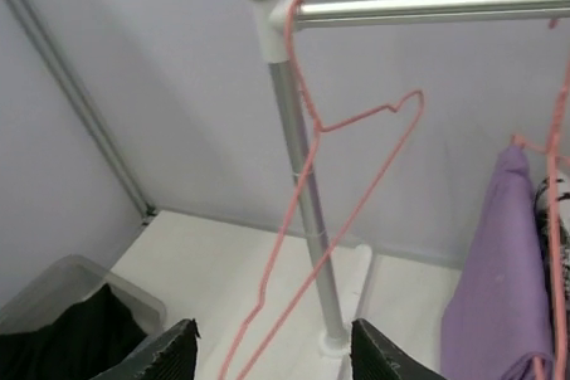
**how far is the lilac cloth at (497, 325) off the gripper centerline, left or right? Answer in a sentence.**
For the fingers to line up with the lilac cloth, the hand should shift 17.7 cm right.

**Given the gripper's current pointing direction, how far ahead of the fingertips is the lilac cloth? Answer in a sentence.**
The gripper's remaining advance to be level with the lilac cloth is 13.3 cm.

